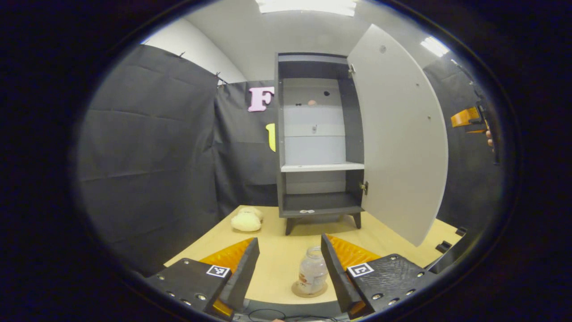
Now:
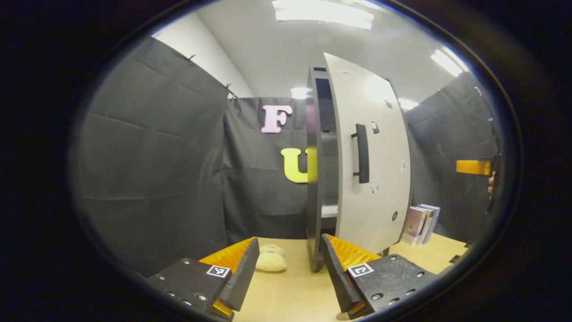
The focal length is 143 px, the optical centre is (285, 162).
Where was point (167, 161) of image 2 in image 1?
[165, 141]
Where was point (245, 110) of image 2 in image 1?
[233, 94]
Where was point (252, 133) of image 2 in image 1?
[240, 112]
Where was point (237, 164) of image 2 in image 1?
[226, 140]
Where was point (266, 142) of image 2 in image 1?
[252, 119]
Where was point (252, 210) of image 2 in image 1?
[240, 181]
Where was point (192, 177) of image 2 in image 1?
[187, 153]
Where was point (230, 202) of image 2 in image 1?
[222, 175]
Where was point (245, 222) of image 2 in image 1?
[234, 193]
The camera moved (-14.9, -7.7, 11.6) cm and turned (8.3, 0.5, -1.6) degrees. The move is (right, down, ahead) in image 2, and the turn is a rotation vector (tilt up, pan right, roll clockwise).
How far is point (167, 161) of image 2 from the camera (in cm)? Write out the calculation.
Same point in image 1: (165, 141)
Lens distortion: too large to triangulate
Depth by eye ≈ 59.0 cm
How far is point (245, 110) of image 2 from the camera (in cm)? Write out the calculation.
Same point in image 1: (233, 94)
Lens distortion: too large to triangulate
Depth by eye ≈ 129.0 cm
